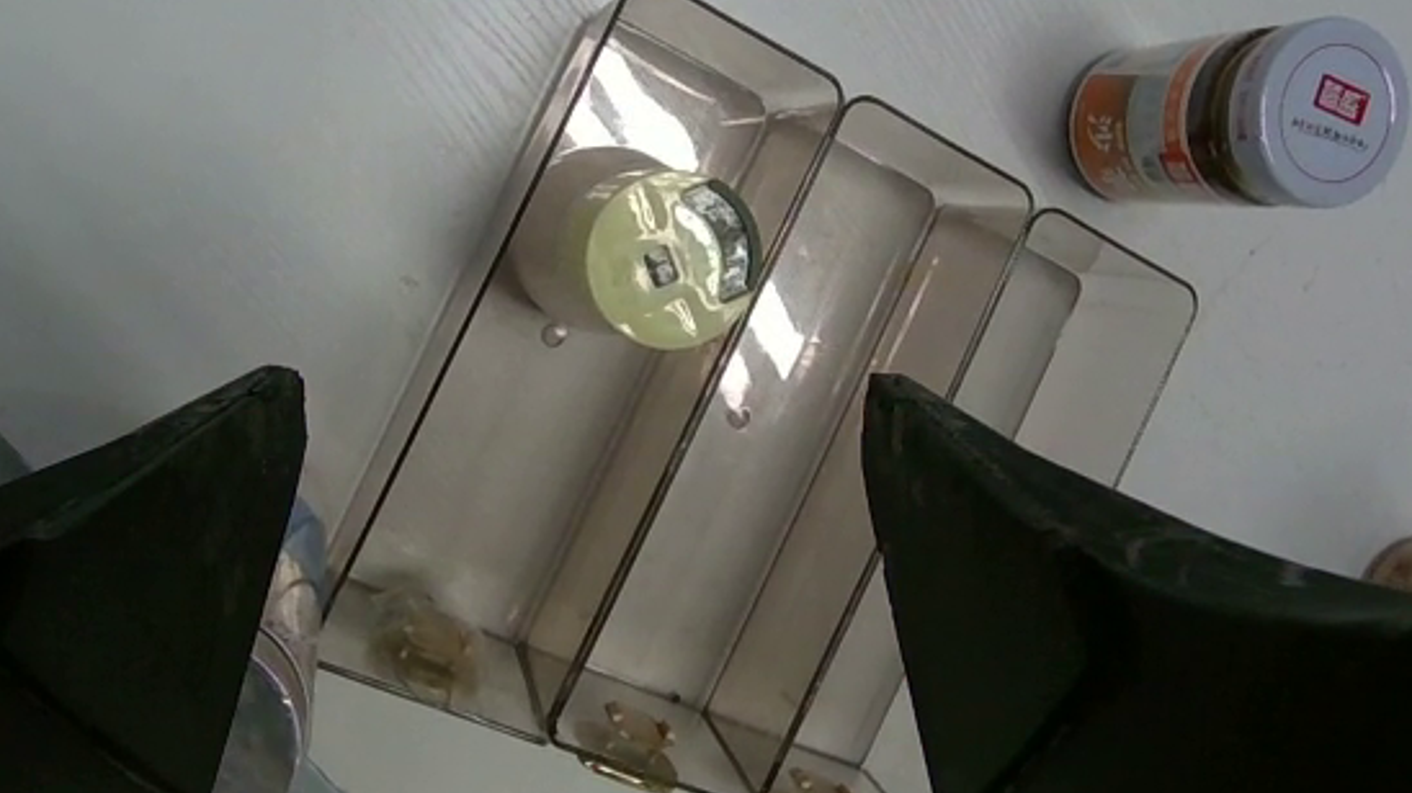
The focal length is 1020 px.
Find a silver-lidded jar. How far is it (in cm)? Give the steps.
Pixel: (1240, 117)
Endpoints: (1238, 34), (1238, 204)
Apparent size = 204 − 34 = 170 px
Physical size ≈ 5.7 cm
Distance = focal length × physical size / apparent size = 1020 × 5.7 / 170 = 34.2 cm
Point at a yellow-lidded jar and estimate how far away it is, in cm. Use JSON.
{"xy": [660, 258], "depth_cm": 25.6}
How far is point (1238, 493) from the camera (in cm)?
44.5
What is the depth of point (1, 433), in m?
0.33
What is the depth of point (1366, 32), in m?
0.32
